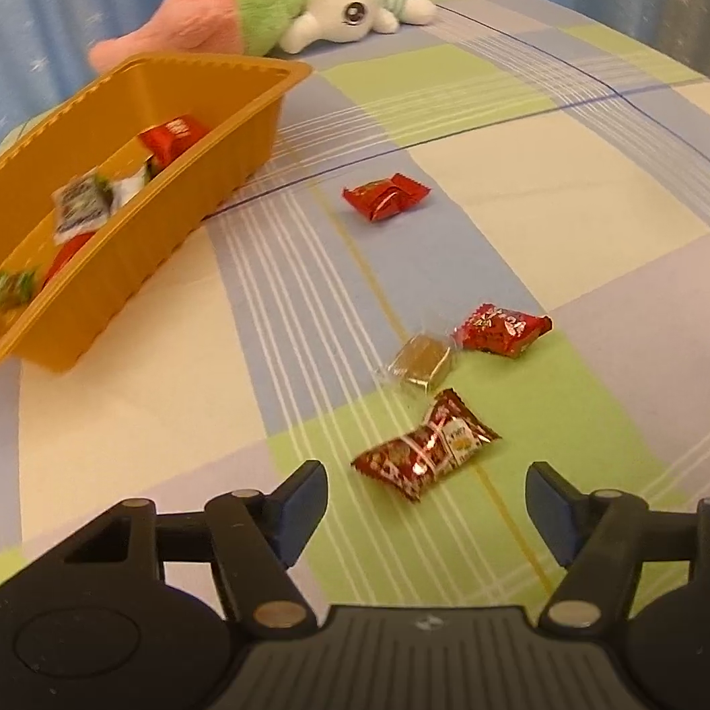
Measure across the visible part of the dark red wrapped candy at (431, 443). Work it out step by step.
True size: about 4.8 cm
Opposite edges: (382, 482), (473, 412)
Size in pixels = sqrt((473 - 382)^2 + (482 - 412)^2) = 115 px
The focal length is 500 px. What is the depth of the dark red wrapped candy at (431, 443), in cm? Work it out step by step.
Depth = focal length * true size / size in pixels = 500 * 4.8 / 115 = 20.9 cm
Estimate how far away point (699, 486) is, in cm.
19.2
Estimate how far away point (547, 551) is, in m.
0.18
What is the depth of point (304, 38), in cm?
44.2
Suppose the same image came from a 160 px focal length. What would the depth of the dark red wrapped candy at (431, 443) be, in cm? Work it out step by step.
Depth = focal length * true size / size in pixels = 160 * 4.8 / 115 = 6.7 cm
